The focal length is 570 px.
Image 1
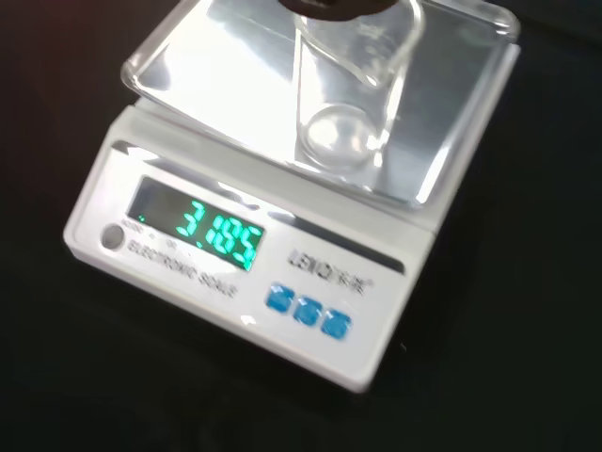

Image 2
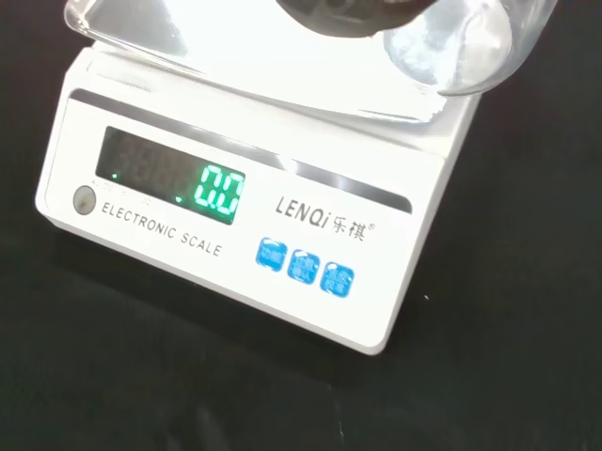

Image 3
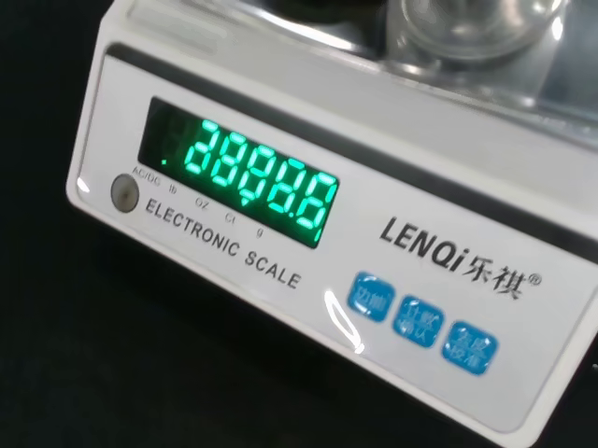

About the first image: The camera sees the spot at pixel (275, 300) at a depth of 30.3 cm.
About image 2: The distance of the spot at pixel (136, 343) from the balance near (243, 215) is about 8.4 cm.
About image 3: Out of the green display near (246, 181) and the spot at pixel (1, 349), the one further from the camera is the spot at pixel (1, 349).
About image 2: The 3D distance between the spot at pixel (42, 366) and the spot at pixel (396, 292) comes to 17.5 cm.
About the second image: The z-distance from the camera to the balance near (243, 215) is 26.5 cm.
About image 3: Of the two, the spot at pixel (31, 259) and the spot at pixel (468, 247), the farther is the spot at pixel (31, 259).
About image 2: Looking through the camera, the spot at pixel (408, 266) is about 24.5 cm away.
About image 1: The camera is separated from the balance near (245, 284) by 30.7 cm.
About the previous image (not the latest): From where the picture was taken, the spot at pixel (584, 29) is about 33.5 cm away.
